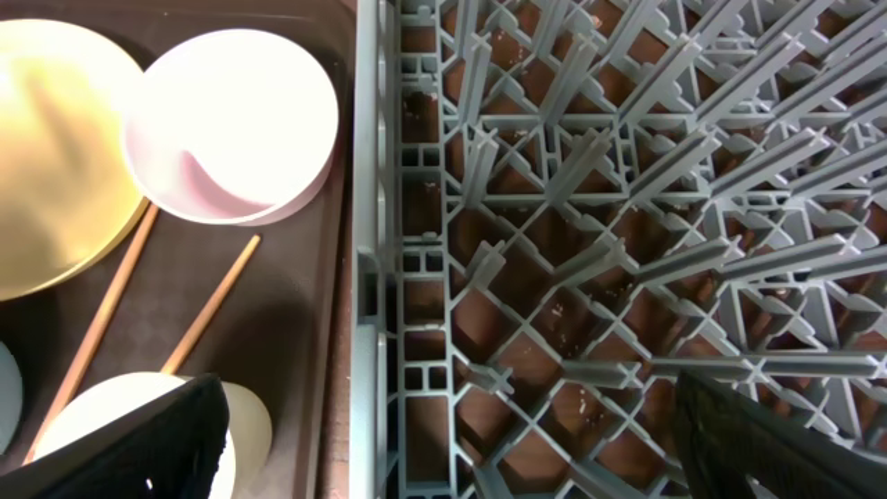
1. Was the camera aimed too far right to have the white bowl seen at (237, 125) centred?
yes
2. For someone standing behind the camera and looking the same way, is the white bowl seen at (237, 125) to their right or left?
left
